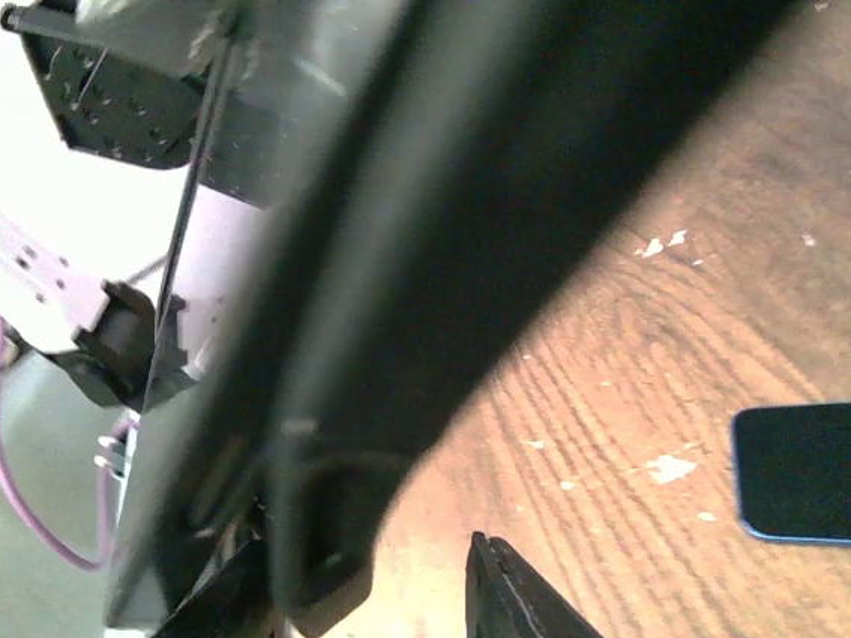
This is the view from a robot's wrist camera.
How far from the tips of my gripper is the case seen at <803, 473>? 11.0 inches.
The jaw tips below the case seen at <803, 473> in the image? Yes.
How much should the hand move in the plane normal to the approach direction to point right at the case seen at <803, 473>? Right 8.2 inches; down 3.8 inches.
